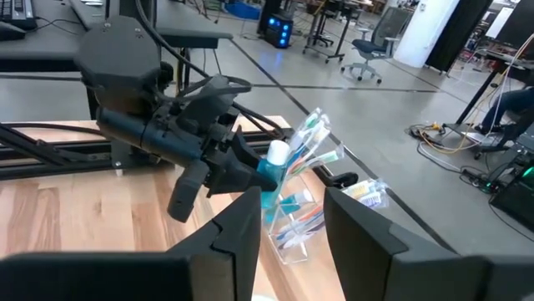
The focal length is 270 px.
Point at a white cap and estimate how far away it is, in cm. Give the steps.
Position in the image: (279, 147)
Opposite edges: (274, 164), (282, 141)
Span in pixels = √((282 - 274)² + (164 - 141)²) = 24 px
Actual span ≈ 2.6 cm
Distance = focal length · actual span / span in pixels = 270 · 2.6 / 24 = 29.2 cm
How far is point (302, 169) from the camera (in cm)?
48.9
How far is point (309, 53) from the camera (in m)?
5.107
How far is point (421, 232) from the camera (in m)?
1.880
